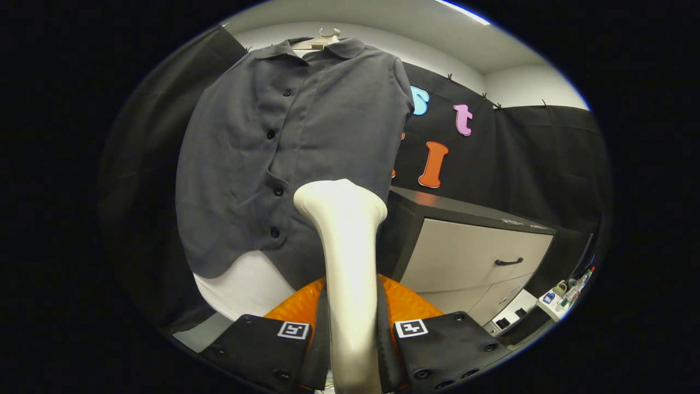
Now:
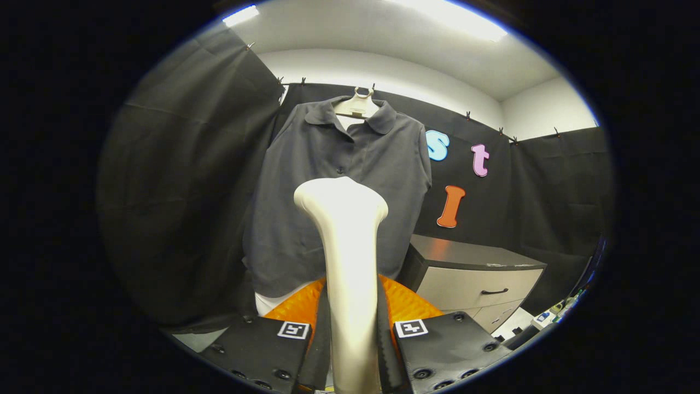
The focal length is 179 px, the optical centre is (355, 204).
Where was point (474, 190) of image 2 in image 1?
[458, 148]
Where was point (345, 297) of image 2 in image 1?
on the gripper
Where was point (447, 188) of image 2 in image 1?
[429, 144]
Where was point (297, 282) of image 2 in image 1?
[233, 253]
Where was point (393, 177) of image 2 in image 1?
[360, 98]
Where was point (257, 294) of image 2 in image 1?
[195, 275]
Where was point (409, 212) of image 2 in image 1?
[385, 140]
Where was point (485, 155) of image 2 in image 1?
[469, 115]
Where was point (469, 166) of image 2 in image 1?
[452, 123]
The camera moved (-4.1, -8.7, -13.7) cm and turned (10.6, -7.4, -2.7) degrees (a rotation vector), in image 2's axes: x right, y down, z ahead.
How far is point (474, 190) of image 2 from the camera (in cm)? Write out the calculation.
Same point in image 1: (458, 148)
Lens distortion: too large to triangulate
Estimated depth ≈ 111.2 cm
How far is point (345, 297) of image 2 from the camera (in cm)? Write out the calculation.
Same point in image 1: it moves with the camera, so can't triangulate
Estimated depth ≈ 9.7 cm
